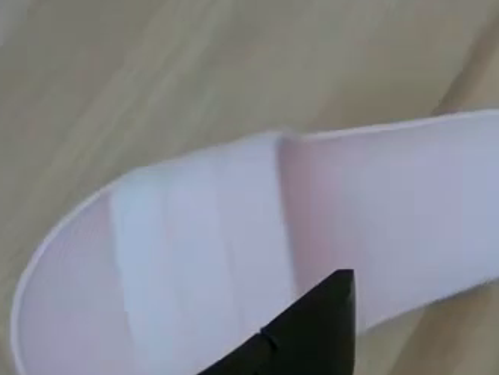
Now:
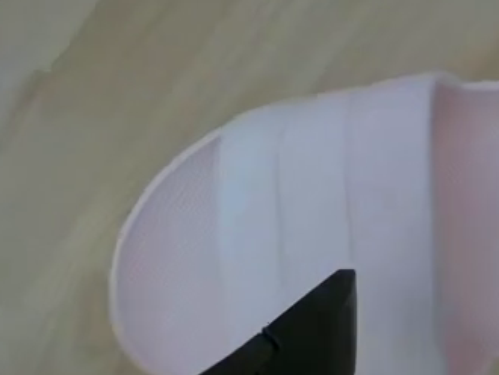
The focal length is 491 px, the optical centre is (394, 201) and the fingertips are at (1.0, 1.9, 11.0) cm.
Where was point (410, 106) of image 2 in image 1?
[262, 158]
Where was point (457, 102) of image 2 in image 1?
[298, 150]
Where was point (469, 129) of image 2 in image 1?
[311, 165]
